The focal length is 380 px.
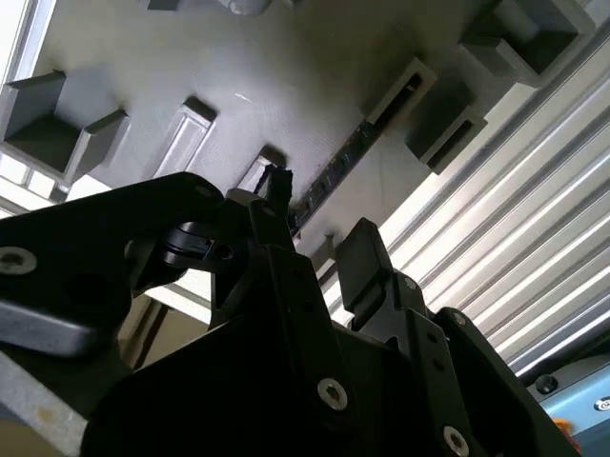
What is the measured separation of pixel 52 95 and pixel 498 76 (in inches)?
9.02

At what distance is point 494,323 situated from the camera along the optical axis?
29.4 cm

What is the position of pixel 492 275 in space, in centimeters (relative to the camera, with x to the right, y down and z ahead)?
(13.6, 3.5, 27.1)

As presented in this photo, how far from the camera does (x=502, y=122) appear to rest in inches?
8.45

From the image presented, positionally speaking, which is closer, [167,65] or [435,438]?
[435,438]

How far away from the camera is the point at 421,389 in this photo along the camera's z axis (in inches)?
2.88

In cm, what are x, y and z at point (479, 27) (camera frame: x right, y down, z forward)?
(8.7, -9.9, 18.4)

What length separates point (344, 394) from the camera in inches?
2.52

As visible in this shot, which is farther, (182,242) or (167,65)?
(167,65)

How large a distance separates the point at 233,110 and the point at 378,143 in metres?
0.08

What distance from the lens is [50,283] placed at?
2.45 inches

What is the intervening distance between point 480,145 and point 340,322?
0.15 metres

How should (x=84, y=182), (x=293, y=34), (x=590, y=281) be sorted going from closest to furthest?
(x=293, y=34) → (x=84, y=182) → (x=590, y=281)

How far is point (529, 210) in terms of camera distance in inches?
9.60

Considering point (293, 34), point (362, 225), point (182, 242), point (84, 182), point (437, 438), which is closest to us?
point (437, 438)

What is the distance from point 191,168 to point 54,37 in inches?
3.52

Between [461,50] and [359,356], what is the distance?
0.568ft

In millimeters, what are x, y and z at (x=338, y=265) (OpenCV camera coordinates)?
(14, 15, 149)

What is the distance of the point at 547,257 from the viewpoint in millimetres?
263

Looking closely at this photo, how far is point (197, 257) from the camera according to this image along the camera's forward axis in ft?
0.33

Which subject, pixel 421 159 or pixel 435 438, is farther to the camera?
pixel 421 159

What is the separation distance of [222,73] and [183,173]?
10.5 centimetres

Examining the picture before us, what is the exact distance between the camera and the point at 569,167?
0.23 meters
